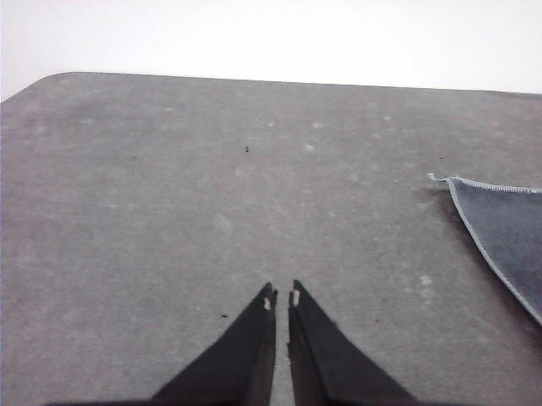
Prompt: At which pixel can you see the clothes, and how far away, in m?
Response: 504,229, 0.355 metres

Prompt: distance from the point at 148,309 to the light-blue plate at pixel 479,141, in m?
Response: not found

Prompt: Please compare the point at 157,183 and the point at 31,51 and say which is nearer to the camera.
Response: point at 157,183

